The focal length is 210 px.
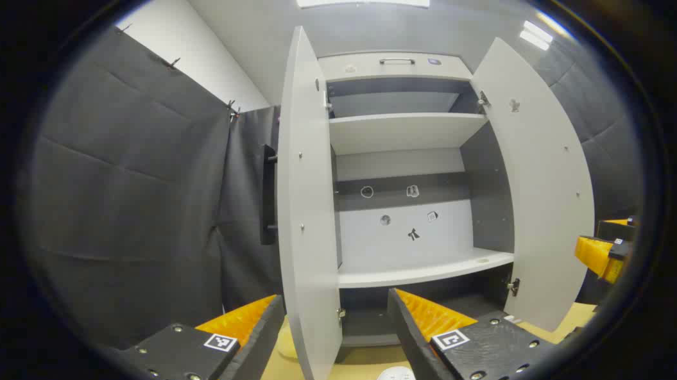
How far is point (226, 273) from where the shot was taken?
1035 mm

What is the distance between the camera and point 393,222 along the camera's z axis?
69.9 centimetres

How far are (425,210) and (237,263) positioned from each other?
1.088 meters

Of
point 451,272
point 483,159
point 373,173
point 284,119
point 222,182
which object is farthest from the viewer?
point 222,182

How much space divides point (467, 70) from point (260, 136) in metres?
1.286

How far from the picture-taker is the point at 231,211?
115.4 cm

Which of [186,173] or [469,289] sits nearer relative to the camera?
[469,289]

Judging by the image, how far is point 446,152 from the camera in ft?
2.303

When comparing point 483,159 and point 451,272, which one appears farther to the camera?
point 483,159

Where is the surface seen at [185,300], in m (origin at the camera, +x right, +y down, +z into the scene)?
(-0.742, 0.609, 0.648)

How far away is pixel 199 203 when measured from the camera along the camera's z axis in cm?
96.8

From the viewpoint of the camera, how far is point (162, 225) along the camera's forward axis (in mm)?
689

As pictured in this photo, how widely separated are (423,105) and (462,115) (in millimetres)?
275

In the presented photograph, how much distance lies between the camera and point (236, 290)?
3.318ft

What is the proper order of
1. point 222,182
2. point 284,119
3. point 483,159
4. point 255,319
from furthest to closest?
point 222,182, point 483,159, point 284,119, point 255,319

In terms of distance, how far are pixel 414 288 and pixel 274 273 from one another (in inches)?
31.67

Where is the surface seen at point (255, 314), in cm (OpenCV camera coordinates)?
(-5.9, 10.1, 11.2)

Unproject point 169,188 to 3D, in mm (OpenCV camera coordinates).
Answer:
(-857, -11, 785)

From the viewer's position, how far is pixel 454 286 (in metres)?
0.578

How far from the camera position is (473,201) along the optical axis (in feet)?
2.030

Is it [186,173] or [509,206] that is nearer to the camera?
[509,206]

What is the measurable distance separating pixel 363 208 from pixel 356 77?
535 millimetres

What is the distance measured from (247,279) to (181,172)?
2.645ft
